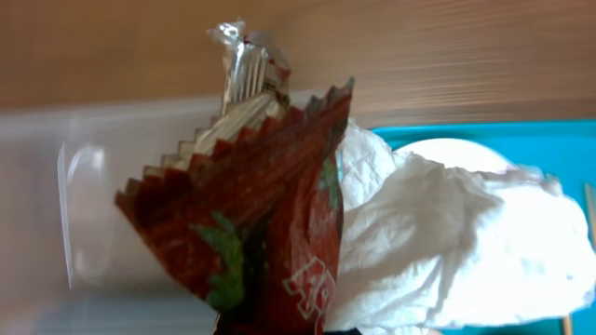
whats closer to the camera the surface at (24, 65) or the surface at (431, 153)
The surface at (431, 153)
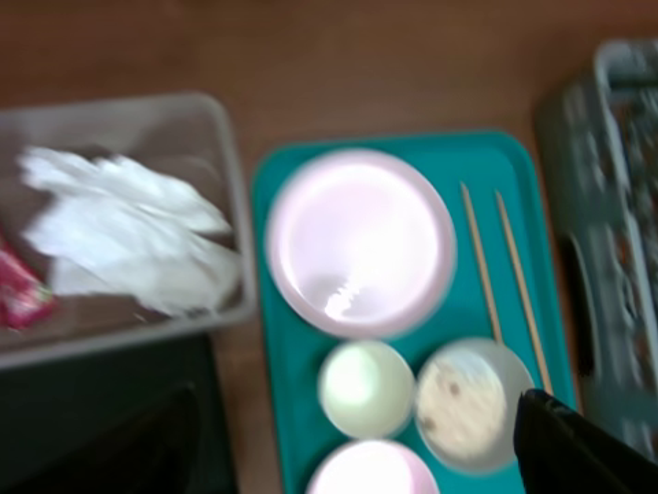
whats closer to the camera the surface at (117, 460) or the surface at (321, 448)
The surface at (117, 460)
